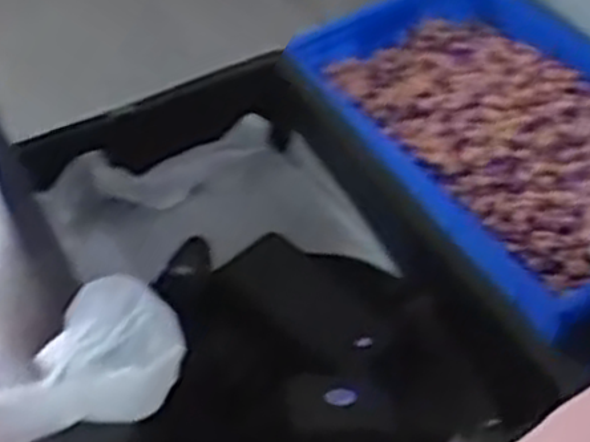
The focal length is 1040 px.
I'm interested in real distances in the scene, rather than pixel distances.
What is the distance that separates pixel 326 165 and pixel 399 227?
0.108 m

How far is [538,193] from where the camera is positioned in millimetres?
1415

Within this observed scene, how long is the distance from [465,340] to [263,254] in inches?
7.36

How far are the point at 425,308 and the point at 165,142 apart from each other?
0.911 ft

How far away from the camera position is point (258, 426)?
0.753m

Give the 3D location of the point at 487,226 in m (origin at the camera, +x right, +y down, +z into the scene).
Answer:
(0.250, 0.007, 1.363)

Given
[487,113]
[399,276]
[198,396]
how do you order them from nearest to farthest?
[198,396] → [399,276] → [487,113]

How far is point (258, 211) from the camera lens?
3.048 ft

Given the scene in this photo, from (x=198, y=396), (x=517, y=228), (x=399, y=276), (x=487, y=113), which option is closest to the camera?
(x=198, y=396)

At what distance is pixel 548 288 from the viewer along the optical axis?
1.323 meters

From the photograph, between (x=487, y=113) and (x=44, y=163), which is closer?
(x=44, y=163)

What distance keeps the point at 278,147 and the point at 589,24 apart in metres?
1.591

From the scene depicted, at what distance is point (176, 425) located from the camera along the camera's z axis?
0.737 meters

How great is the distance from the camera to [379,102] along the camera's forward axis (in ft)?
5.151

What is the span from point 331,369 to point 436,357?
0.262ft

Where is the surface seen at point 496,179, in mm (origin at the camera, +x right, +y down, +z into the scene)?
(276, -57, 1433)

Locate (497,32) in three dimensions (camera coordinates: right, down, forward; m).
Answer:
(0.317, -0.295, 1.632)

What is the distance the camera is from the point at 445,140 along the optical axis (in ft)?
4.893

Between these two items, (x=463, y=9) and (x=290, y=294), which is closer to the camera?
(x=290, y=294)

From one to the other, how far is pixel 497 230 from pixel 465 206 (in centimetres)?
6.0

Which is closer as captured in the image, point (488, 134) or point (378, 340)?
point (378, 340)

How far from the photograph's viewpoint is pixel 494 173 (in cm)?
144.0

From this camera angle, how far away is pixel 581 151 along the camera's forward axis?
145.6cm
